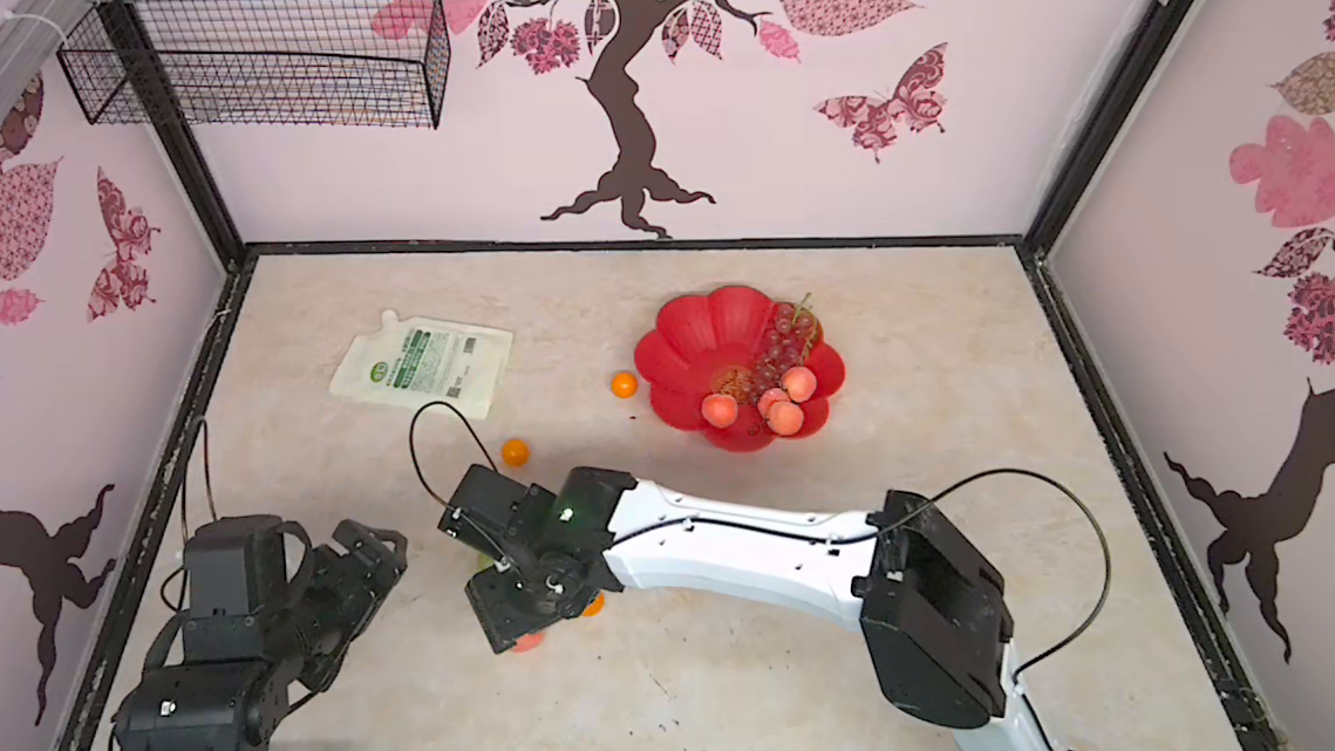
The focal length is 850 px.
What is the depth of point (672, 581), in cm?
58.6
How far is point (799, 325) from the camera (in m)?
1.061
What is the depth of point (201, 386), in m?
1.145
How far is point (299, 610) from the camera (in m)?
0.631
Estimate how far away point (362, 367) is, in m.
1.090
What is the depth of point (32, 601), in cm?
84.1
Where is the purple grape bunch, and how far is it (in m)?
(794, 330), 1.058 m
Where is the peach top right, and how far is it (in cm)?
(799, 383), 103.1 cm
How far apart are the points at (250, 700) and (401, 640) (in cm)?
39.4
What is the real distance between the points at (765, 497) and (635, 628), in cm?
21.5
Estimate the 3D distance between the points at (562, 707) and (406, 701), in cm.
15.6
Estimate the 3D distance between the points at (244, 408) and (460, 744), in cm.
49.7
